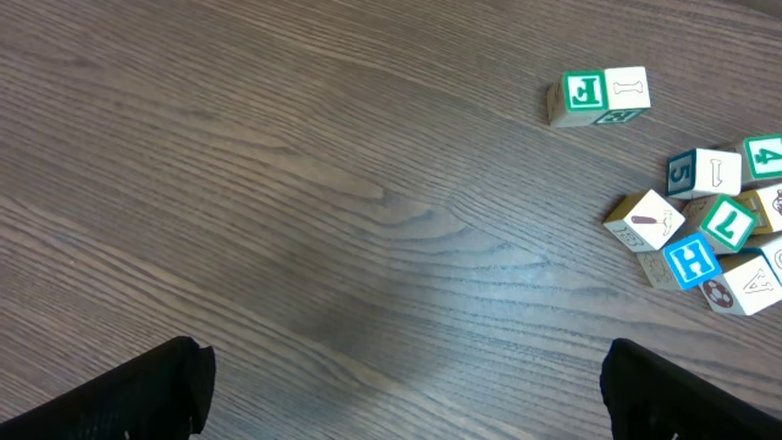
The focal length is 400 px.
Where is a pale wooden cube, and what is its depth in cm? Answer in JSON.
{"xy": [644, 220], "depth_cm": 26.5}
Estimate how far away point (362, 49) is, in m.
0.315
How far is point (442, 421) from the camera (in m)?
0.278
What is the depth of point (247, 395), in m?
0.282
